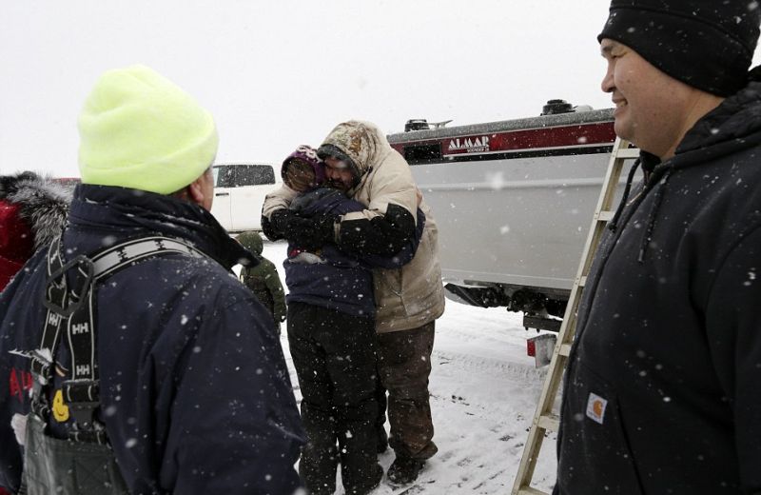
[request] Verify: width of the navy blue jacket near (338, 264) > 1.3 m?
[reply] no
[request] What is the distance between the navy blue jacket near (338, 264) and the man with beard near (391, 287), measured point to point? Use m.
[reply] 0.37 m
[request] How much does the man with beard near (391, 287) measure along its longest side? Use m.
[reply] 1.80 m
